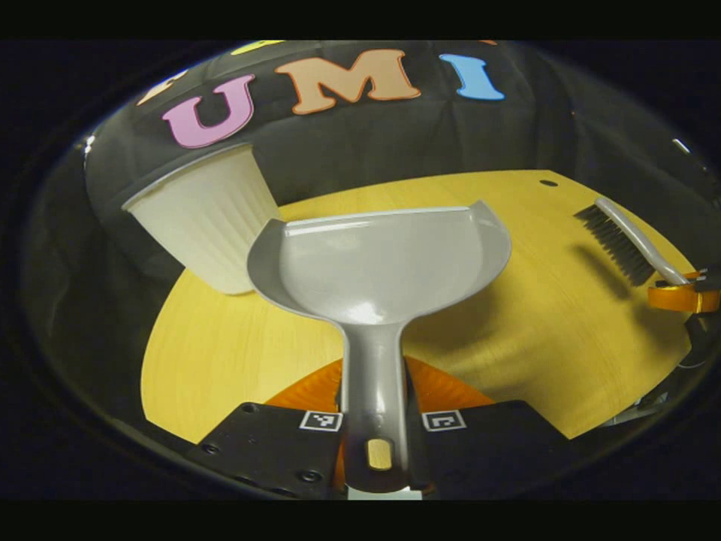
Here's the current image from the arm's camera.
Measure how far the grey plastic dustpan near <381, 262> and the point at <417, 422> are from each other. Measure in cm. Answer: 14
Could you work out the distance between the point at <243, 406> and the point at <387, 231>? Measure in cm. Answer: 18
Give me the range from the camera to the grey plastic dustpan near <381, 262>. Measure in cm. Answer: 19
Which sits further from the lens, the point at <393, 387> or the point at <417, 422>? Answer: point at <393, 387>
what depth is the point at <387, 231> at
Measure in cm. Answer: 21
